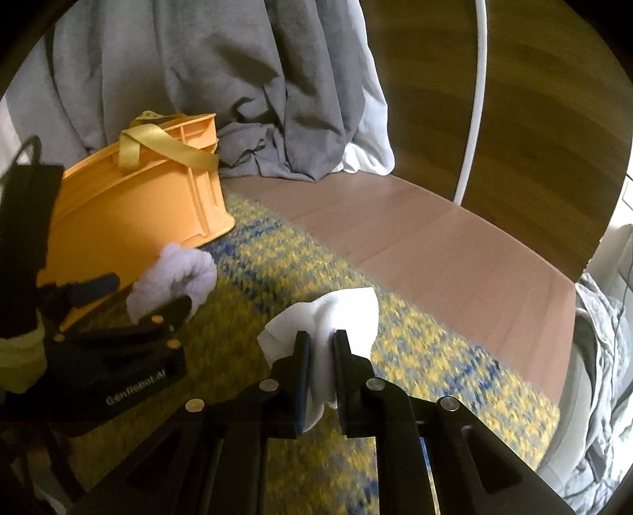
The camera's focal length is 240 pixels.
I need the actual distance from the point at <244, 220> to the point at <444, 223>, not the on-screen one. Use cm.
around 27.4 cm

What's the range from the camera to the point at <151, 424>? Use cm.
around 11.5 cm

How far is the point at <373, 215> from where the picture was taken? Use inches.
around 12.5 in

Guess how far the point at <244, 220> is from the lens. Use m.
around 0.299 m

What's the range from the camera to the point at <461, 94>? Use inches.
around 9.8 in

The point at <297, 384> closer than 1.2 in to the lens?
nope

